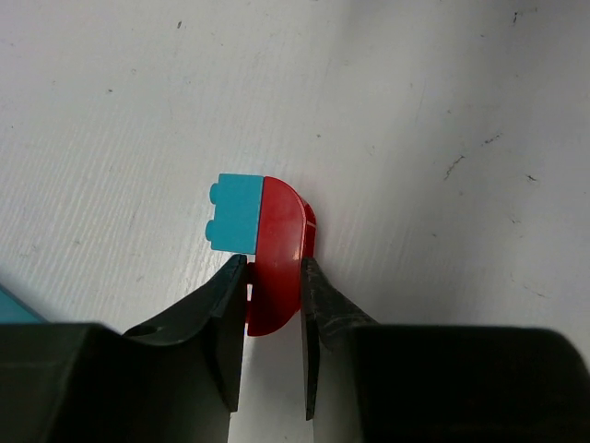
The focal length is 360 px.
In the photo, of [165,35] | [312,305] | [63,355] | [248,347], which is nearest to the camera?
[63,355]

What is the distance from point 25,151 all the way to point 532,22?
10.67 inches

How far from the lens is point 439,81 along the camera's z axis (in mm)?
180

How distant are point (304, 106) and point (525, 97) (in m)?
0.11

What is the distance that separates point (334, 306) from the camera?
9.1cm

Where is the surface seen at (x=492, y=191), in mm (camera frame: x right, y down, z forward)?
(98, -16, 172)

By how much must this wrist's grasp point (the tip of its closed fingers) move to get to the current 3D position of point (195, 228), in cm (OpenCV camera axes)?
(-4.0, -1.5, 3.0)

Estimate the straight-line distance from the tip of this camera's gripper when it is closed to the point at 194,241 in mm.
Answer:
51

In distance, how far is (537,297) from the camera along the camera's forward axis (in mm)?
164

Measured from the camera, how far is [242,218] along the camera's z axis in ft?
0.48

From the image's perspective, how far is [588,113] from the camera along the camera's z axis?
0.567 feet

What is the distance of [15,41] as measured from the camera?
200mm

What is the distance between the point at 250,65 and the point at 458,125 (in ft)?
0.36

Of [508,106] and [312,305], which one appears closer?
[312,305]

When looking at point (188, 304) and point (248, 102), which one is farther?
point (248, 102)

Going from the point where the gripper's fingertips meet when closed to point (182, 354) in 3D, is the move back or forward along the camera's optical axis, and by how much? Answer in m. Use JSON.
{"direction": "back", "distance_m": 0.091}

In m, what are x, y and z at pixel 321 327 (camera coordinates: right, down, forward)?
(0.007, 0.022, 0.077)

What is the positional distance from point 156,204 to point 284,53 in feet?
0.33

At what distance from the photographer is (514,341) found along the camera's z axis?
0.03 meters

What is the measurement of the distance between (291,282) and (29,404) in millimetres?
113

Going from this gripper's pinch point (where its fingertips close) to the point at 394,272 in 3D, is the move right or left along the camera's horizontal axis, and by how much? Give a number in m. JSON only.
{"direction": "right", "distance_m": 0.055}

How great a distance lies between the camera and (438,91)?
179mm

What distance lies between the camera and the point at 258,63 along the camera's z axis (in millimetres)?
188

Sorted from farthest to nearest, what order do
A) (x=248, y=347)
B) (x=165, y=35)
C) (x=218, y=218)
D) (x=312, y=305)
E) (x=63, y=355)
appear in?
(x=165, y=35) → (x=248, y=347) → (x=218, y=218) → (x=312, y=305) → (x=63, y=355)

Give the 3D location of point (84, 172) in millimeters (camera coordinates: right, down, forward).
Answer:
(-106, -28, 187)
